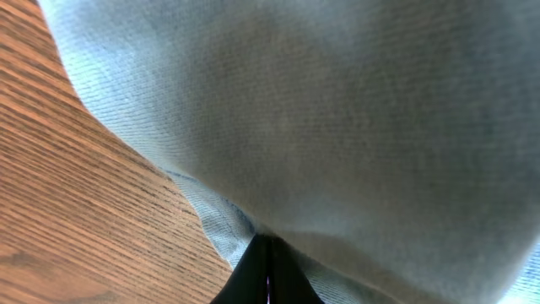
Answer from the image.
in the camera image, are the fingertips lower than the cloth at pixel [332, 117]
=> yes
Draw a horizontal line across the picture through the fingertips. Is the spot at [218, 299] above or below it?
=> below
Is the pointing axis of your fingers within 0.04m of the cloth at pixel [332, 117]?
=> no
